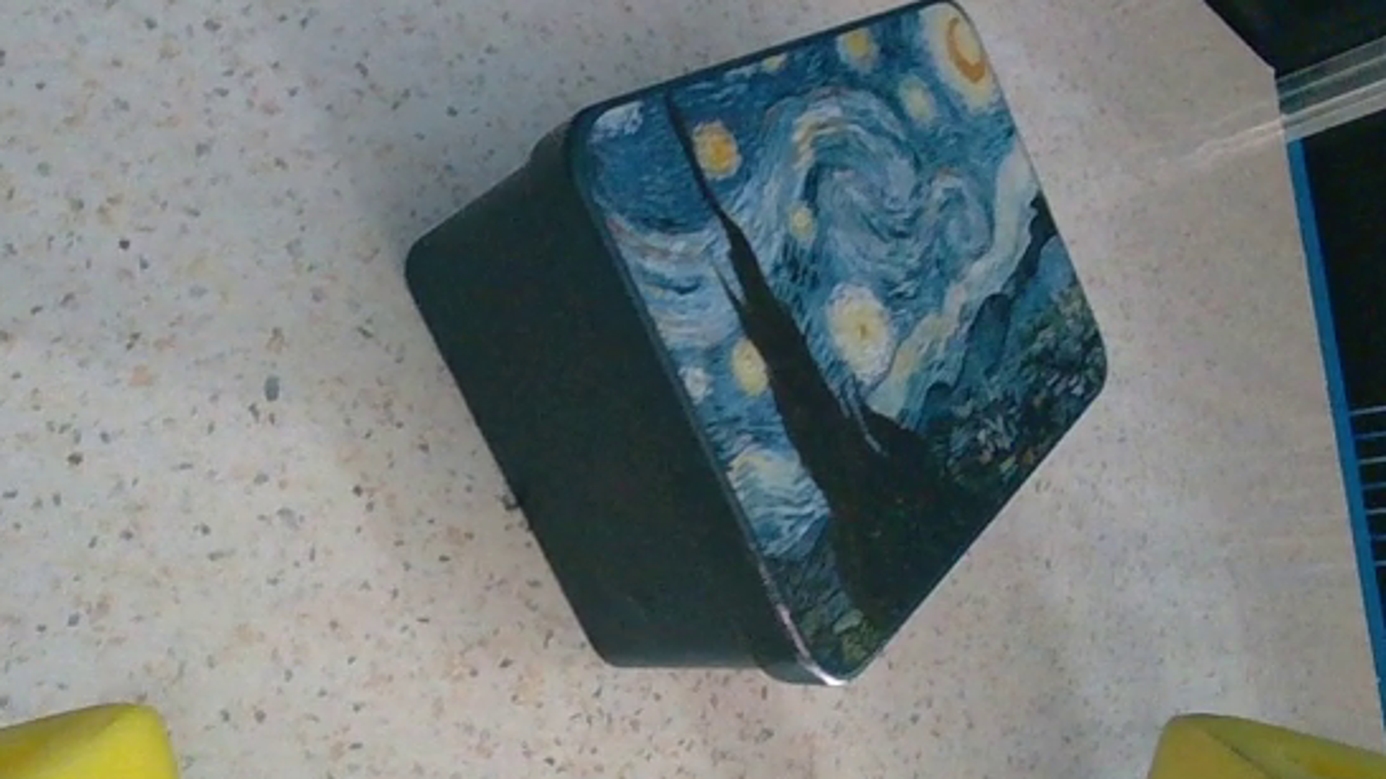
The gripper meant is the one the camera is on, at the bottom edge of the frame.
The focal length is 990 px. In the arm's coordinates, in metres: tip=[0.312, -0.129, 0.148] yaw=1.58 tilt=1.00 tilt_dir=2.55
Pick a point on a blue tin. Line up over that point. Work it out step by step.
Blue tin: pixel (849, 326)
Where the gripper would land: (206, 726)
Error right in the image ≈ 0.107 m
Error up in the image ≈ 0.088 m
Image right, in the arm's axes = (cos(yaw), sin(yaw)) = (cos(1.58), sin(1.58)) = (-0.009, 1.000)
Image up, in the arm's axes = (-sin(yaw), cos(yaw)) = (-1.000, -0.009)
Move = error right × image right + error up × image up = 0.107 × (-0.009, 1.000) + 0.088 × (-1.000, -0.009) = (-0.089, 0.106) m
Goal = tip + move = (0.312, -0.129) + (-0.089, 0.106) = (0.223, -0.023) m
Length of the move = √((-0.089)² + 0.106²) = 0.138 m
Lined up before moving (within 0.02 m)? 0.138 ≥ 0.02, so no
